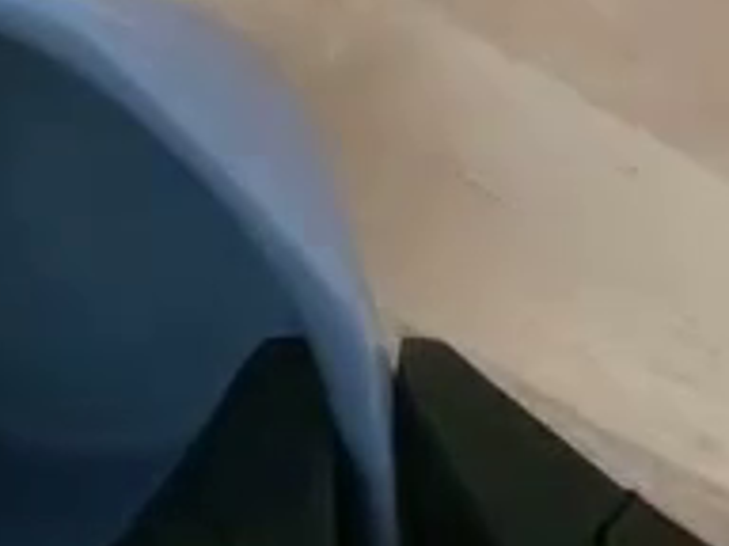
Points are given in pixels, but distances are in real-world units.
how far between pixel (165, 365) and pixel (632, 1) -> 98 mm.
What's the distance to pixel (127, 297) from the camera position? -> 181 mm.
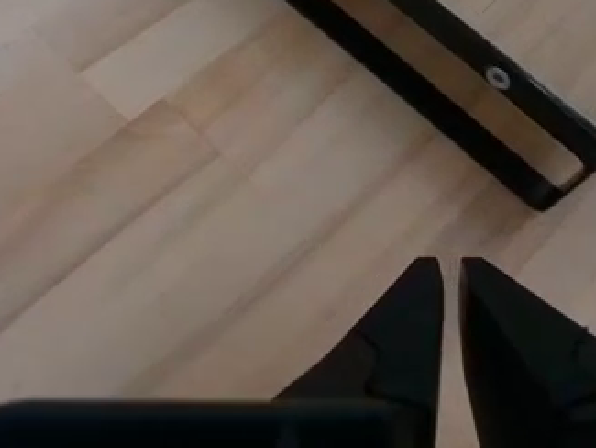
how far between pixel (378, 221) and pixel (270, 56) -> 67 mm.
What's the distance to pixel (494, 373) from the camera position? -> 79 mm.
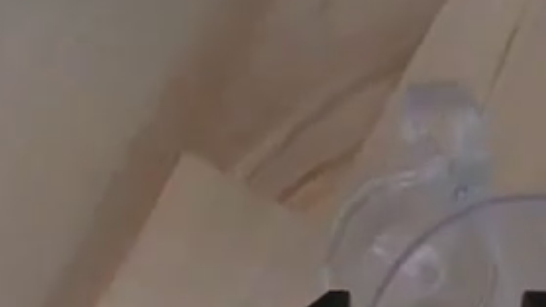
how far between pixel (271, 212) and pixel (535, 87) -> 96 mm.
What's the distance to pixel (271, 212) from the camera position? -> 200 mm.
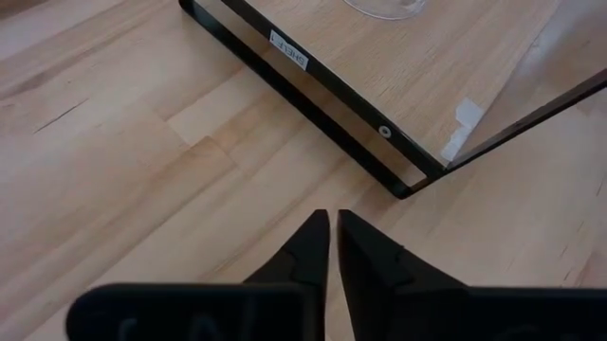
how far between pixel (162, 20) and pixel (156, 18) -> 5 mm.
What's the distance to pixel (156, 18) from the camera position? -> 208 mm.
